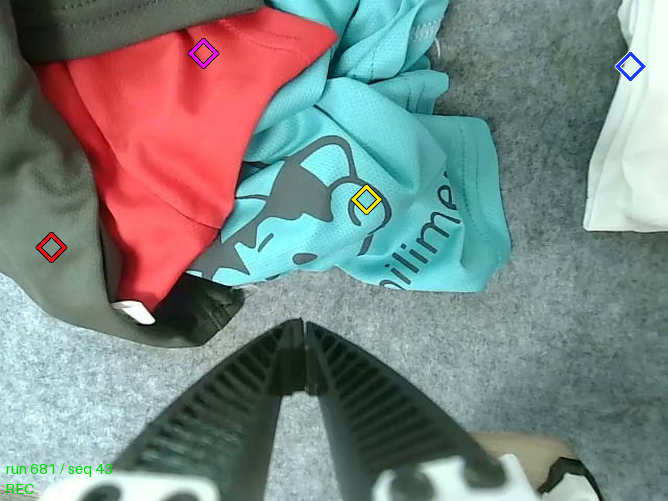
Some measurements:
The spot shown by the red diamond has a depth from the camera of eighteen centimetres.
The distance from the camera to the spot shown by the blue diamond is nineteen centimetres.
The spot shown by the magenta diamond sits eighteen centimetres from the camera.
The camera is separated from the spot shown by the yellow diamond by eighteen centimetres.
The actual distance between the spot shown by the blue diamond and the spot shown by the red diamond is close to twenty-four centimetres.
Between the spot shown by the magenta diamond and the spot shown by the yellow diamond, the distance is nine centimetres.
